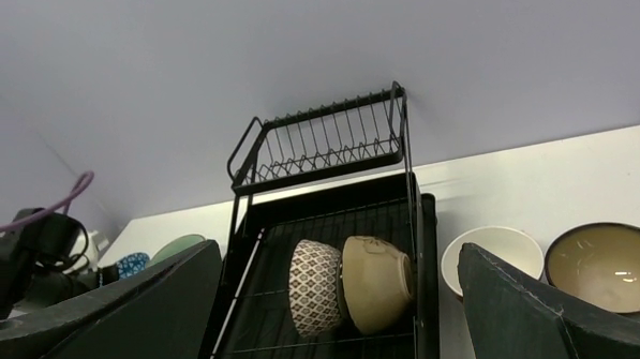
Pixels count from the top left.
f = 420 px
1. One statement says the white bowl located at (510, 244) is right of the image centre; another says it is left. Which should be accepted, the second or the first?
The first.
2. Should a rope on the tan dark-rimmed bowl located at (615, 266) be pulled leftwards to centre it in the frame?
Yes.
